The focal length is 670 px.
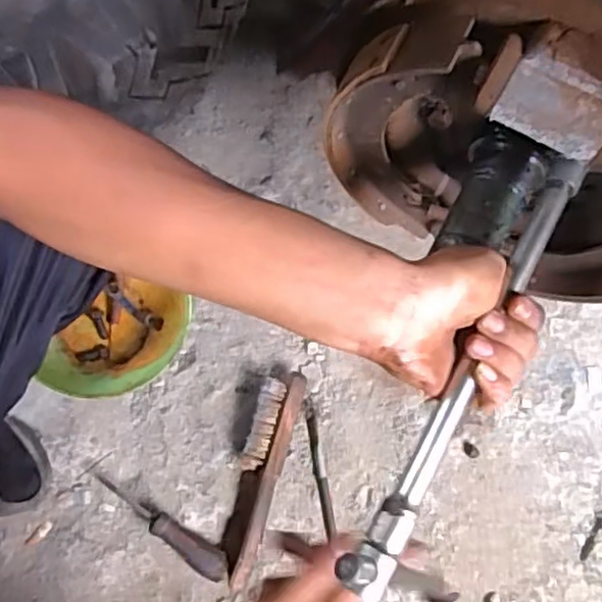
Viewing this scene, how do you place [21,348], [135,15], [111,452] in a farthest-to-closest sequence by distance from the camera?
[111,452], [135,15], [21,348]

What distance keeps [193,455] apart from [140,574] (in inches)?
5.35

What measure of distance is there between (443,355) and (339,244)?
0.285 ft

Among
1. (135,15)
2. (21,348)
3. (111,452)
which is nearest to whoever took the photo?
(21,348)

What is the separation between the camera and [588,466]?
0.804 meters

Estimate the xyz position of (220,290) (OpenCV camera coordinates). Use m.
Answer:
(-0.044, -0.006, 0.369)

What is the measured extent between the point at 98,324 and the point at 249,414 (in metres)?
0.203

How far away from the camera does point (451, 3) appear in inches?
15.26

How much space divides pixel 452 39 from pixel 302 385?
47.4 cm

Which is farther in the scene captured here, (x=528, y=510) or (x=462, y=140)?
(x=528, y=510)

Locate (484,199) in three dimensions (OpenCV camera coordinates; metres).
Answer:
(0.120, -0.066, 0.440)

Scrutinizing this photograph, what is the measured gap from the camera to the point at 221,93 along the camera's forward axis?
895 millimetres

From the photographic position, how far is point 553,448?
2.655ft

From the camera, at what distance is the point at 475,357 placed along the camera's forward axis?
1.239ft

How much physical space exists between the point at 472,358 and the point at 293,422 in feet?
1.341

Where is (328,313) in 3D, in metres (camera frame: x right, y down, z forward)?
(0.014, 0.007, 0.360)

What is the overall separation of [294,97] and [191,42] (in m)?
0.216

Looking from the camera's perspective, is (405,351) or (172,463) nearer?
(405,351)

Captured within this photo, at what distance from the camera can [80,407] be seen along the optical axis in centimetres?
74.5

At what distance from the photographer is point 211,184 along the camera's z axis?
14.50 inches

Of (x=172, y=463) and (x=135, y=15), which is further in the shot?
(x=172, y=463)

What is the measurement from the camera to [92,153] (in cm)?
35.5

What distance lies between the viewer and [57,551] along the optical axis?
2.339ft
